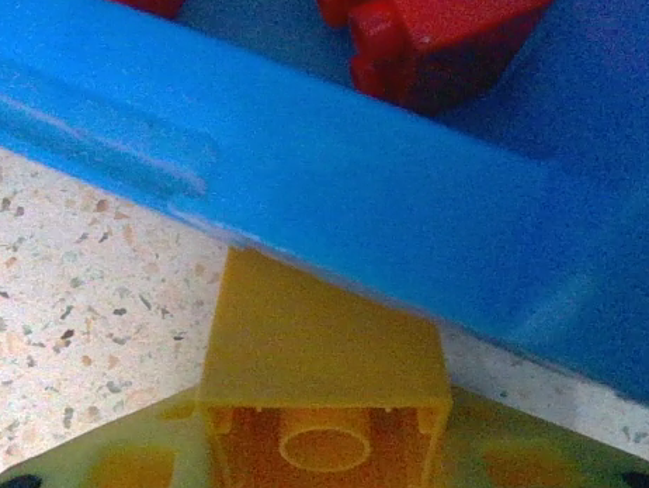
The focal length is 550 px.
> Where along the depth axis is the spot at (246, 350), counting from the camera, in m?
0.076
> Distance from the spot at (201, 401) to the yellow brick @ (326, 363), in m?
0.017
> Does the yellow brick @ (326, 363) lie farther from the camera than the spot at (48, 381)?
no
> How much distance separates the camera from the spot at (128, 317), in m?
0.101
